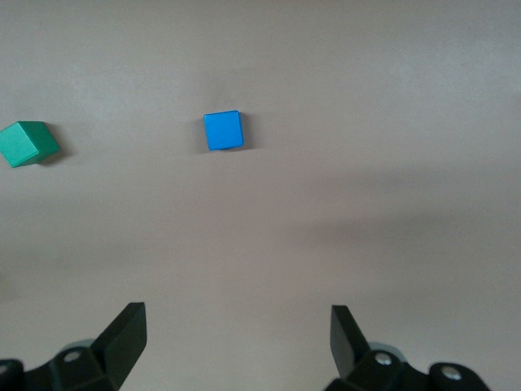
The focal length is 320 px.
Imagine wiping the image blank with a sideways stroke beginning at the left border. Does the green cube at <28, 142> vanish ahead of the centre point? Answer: Yes
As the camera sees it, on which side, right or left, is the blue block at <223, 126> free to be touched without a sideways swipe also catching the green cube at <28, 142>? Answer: Right
